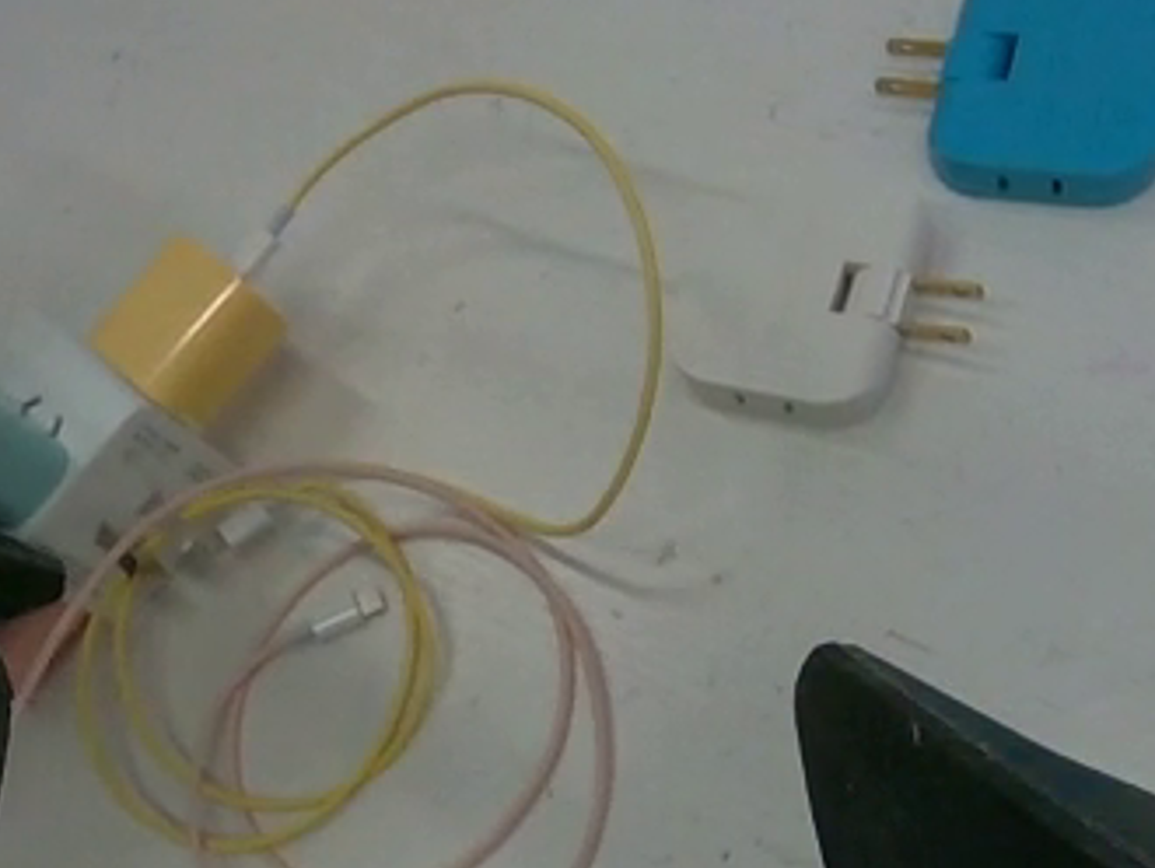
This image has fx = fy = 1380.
Question: Sweeping your eyes across the image from right to left, which do you reach first, the yellow plug seen at (187, 334) or the blue plug seen at (1058, 85)?
Answer: The blue plug

Question: Suppose a tracker confused the two and placed the yellow plug seen at (187, 334) at the blue plug seen at (1058, 85)'s location. In the image, is its error toward the right or left?
Answer: Right

